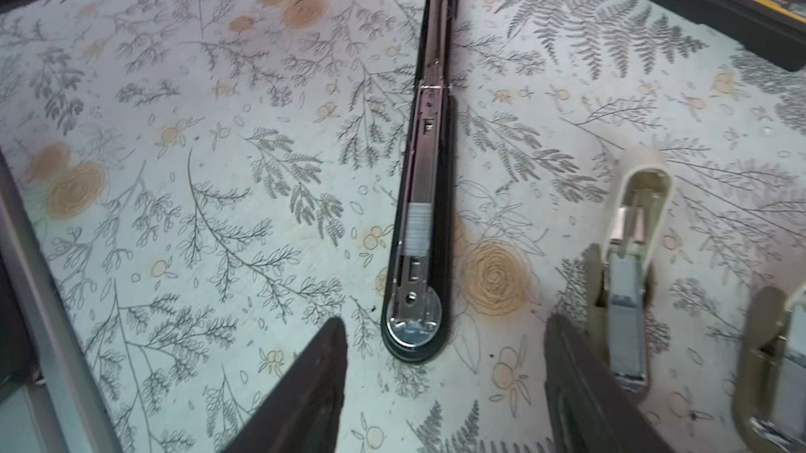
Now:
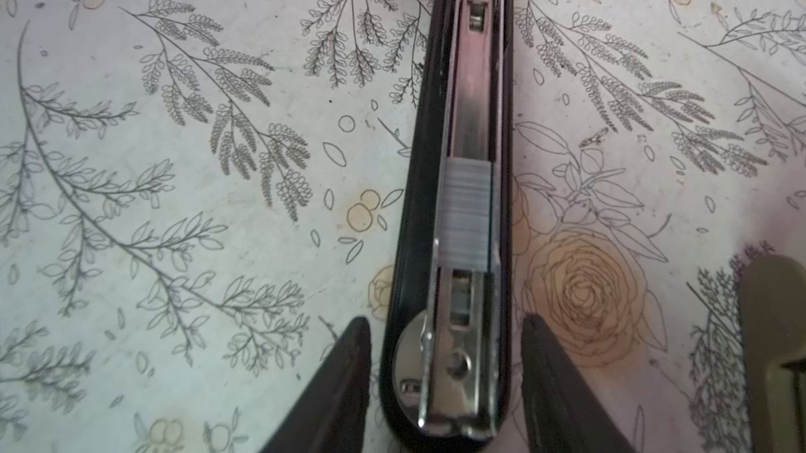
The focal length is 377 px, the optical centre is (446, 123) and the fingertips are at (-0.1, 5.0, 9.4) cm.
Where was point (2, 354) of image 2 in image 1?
[194, 322]
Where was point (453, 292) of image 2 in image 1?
[410, 268]
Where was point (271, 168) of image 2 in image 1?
[322, 218]
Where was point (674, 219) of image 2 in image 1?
[550, 231]
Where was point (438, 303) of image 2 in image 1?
[401, 273]
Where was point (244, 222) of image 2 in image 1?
[309, 248]
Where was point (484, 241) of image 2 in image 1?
[426, 242]
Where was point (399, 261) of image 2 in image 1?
[391, 263]
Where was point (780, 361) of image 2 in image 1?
[593, 301]
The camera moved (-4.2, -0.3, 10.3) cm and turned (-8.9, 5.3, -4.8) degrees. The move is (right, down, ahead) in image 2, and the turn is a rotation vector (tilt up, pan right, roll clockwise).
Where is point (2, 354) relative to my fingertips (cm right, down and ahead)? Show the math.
Same point in image 1: (194, 322)
Lens distortion: small
Without the rotation = (194, 322) rotated by (8.9, -5.3, 4.8) degrees = (145, 240)
Shift in x = 145 - 2 = 143 px
Pixels from centre = 145 - 446 = -301 px
Depth = (focal length * move right - pixels from centre * move ahead) / shift = (377 * (-4.2) - (-301) * 10.3) / 143 = (-1583.4 - (-3100.3)) / 143 = 1516.9 / 143 = 10.6 cm
Right of the camera ~ -12.5 cm
Down from the camera ~ 6.1 cm
Offset = (right, down, depth) - fingertips = (-12.5, 6.1, 10.6) - (-0.1, 5.0, 9.4) = (-12.4, 1.1, 1.2) cm
If I closed now, would that point be between the fingertips? no
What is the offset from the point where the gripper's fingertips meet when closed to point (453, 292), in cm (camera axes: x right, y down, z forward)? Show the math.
Same point in image 1: (410, 268)
Lens distortion: small, but non-square pixels can throw off triangulation
Depth by eye ~ 8.8 cm
Right of the camera ~ 0.2 cm
Down from the camera ~ 3.7 cm
Offset = (right, down, depth) - fingertips = (0.2, 3.7, 8.8) - (-0.1, 5.0, 9.4) = (0.3, -1.3, -0.6) cm
If I closed now, would that point be between the fingertips? maybe
